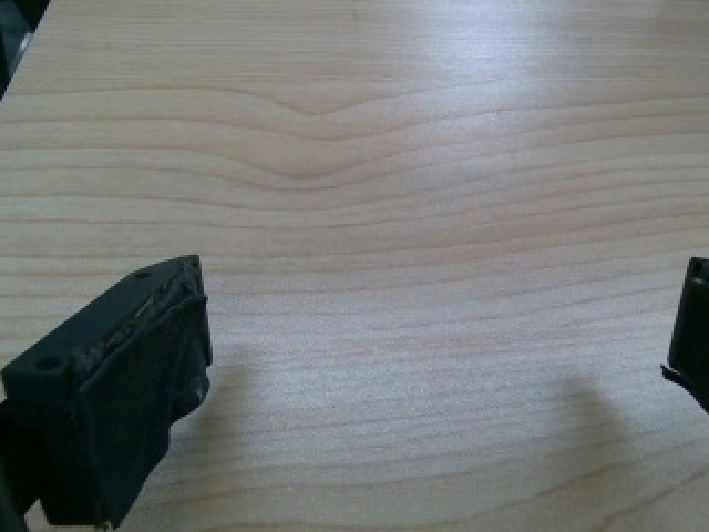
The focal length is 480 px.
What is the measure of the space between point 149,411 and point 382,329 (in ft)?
0.173

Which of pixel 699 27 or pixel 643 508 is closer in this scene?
pixel 643 508

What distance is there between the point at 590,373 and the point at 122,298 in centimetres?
9.5

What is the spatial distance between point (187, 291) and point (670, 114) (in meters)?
0.157

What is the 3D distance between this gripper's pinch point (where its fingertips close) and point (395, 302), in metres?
0.008

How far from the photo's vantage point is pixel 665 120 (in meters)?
0.148

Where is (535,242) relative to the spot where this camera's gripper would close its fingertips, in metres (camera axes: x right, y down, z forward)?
(0.029, -0.014, 0.011)

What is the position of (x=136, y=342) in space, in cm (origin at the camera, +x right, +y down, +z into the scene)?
(-3.0, 1.1, 7.0)

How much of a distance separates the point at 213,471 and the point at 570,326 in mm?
84

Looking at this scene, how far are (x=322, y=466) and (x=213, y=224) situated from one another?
0.216ft

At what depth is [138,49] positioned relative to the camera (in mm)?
163

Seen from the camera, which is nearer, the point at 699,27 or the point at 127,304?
the point at 127,304

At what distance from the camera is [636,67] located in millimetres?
161

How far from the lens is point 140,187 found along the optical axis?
133 millimetres

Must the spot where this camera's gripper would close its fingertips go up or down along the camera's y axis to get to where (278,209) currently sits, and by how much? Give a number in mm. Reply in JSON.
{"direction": "up", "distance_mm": 22}

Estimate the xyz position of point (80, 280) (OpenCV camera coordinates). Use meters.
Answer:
(-0.064, 0.003, 0.118)

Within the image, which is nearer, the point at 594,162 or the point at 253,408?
the point at 253,408

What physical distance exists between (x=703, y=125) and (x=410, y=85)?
96mm

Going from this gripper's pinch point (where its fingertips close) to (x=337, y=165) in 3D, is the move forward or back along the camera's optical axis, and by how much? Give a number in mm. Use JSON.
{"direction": "forward", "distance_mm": 24}

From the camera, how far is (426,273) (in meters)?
0.118

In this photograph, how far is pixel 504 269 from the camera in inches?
4.68

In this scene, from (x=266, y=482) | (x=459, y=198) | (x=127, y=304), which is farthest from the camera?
(x=459, y=198)

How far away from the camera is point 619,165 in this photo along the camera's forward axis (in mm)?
137

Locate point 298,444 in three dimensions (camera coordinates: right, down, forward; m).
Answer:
(-0.011, 0.036, 0.098)

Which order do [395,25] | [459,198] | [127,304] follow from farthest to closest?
[395,25], [459,198], [127,304]

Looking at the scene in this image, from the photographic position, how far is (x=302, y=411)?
0.333ft

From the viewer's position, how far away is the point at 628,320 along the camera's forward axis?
0.111m
